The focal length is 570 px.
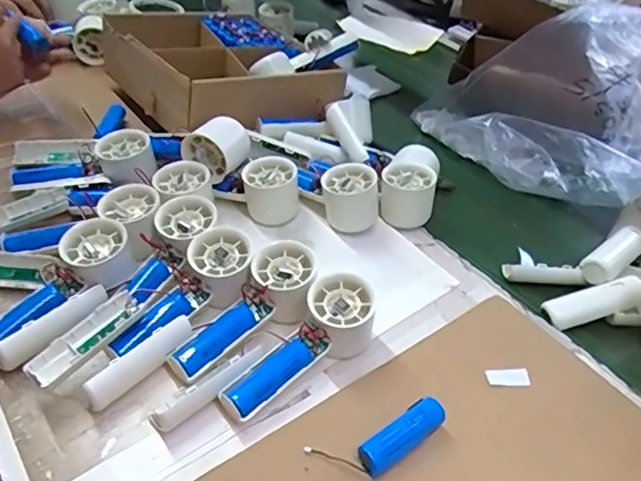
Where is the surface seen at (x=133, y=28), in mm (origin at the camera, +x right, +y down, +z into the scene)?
(-253, -287, 776)

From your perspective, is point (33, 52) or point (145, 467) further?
point (33, 52)

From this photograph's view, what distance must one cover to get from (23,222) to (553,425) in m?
0.517

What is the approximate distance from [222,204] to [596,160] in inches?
17.38

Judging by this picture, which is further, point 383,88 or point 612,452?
point 383,88

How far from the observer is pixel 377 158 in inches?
26.21

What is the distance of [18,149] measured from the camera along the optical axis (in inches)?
26.36

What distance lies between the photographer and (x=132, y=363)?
17.67 inches

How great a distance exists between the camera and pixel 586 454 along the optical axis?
0.443 m

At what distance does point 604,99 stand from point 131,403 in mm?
629

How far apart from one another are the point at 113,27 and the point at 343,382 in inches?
22.19

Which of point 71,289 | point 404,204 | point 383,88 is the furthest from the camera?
point 383,88

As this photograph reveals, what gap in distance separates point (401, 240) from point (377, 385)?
0.606ft

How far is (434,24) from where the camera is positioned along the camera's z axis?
1.072 meters

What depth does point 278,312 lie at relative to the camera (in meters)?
0.499

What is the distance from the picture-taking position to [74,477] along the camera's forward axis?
404 mm

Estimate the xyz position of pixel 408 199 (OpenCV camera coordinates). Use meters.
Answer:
(0.093, -0.043, 0.609)

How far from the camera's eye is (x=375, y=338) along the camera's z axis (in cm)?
51.5

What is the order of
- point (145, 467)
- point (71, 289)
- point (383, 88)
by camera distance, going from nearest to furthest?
1. point (145, 467)
2. point (71, 289)
3. point (383, 88)

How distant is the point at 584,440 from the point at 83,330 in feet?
1.336

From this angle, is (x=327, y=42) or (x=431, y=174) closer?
(x=431, y=174)

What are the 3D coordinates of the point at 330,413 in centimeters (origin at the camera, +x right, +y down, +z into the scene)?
(0.8, 13.6, 45.1)

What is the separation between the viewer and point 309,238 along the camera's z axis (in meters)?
0.607
